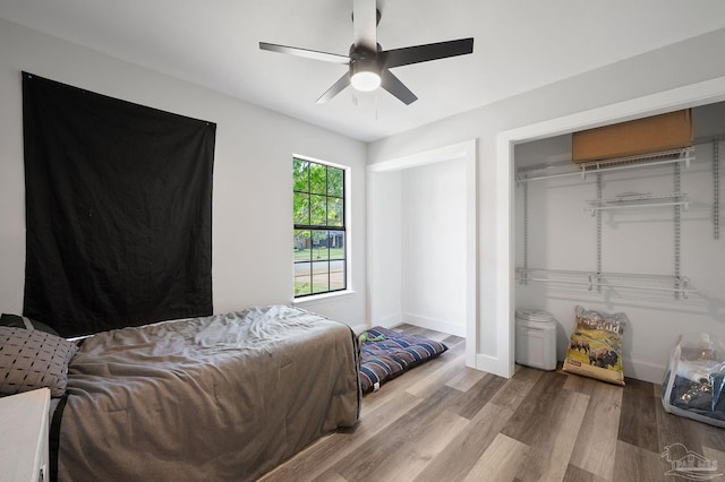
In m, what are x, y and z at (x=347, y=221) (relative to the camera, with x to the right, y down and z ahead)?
(-0.20, -0.26, 3.78)

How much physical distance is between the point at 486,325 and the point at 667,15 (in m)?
2.52

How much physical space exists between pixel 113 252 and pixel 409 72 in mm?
2597

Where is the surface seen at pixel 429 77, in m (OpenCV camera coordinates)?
(0.55, -1.34, 2.35)

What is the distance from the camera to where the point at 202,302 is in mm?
2469

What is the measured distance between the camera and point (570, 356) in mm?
2727

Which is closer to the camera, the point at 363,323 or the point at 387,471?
the point at 387,471

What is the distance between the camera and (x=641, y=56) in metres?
2.05

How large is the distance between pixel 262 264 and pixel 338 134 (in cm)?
186

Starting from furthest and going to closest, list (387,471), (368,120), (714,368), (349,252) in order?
(349,252)
(368,120)
(714,368)
(387,471)

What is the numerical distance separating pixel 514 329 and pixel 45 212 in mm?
3882

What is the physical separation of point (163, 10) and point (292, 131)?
152 centimetres

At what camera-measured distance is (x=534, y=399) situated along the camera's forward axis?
231cm

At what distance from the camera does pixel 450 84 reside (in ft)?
8.05

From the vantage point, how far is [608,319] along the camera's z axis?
2.69m

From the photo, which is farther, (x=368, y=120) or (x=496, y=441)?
(x=368, y=120)

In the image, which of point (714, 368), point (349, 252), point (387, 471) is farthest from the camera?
point (349, 252)

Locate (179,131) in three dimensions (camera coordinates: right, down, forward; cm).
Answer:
(-150, -90, 236)

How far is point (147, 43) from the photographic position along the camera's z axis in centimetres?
194

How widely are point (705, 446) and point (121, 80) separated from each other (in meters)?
4.57

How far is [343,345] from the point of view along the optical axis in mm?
2068

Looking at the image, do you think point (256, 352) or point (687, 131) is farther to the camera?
point (687, 131)

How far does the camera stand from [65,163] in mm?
1893
